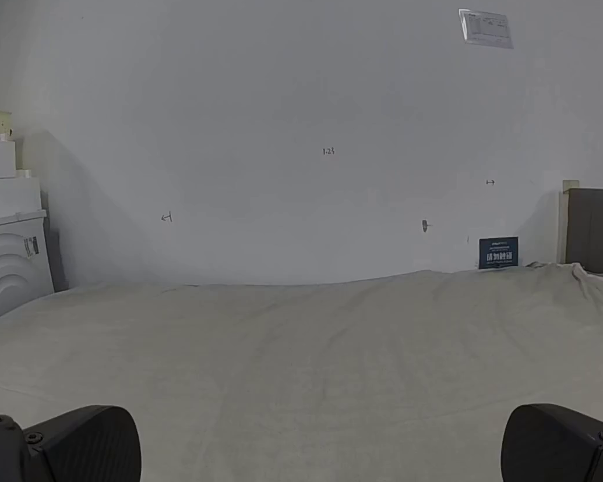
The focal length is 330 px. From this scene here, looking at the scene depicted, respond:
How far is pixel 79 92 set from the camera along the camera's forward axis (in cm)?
119.2

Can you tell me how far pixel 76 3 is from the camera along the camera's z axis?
3.676 ft

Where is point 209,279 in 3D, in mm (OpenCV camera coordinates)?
(-359, 150, 1250)

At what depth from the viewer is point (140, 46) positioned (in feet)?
3.73

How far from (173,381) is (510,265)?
122.1 centimetres

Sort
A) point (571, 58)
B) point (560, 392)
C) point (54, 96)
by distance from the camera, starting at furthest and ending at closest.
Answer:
point (54, 96)
point (571, 58)
point (560, 392)

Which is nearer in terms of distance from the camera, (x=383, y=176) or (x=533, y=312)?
(x=533, y=312)

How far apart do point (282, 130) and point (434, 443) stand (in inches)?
41.79

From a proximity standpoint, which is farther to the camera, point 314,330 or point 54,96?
point 54,96

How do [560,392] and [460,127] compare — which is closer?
[560,392]

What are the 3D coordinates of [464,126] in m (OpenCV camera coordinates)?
(0.595, -0.430, 1.077)

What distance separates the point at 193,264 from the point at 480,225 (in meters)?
1.12

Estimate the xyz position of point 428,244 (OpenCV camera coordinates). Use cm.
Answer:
(46.6, 1.3, 115.4)

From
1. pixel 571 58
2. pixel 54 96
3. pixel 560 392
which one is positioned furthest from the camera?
pixel 54 96

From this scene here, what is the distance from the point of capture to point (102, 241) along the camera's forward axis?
1278 millimetres

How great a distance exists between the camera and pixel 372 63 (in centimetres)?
107.5

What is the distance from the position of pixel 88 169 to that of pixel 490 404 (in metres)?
1.57

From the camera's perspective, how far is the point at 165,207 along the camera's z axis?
1.23m

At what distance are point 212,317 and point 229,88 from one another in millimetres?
829

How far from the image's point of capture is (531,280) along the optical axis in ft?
2.88

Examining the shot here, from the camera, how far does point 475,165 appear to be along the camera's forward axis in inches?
43.08

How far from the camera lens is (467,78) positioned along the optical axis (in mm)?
1044

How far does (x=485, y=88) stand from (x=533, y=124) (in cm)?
25.0
